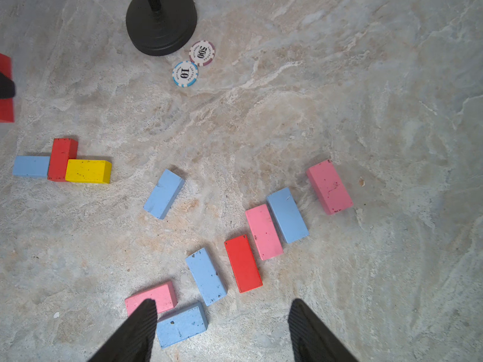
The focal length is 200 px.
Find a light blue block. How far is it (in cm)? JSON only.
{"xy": [31, 166], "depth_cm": 30.9}
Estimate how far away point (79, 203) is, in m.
0.306
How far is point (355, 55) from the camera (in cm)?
28.6
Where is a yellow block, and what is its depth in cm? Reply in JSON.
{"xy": [88, 171], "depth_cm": 29.5}
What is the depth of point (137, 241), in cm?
28.6
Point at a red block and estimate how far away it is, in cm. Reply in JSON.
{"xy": [60, 158], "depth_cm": 30.4}
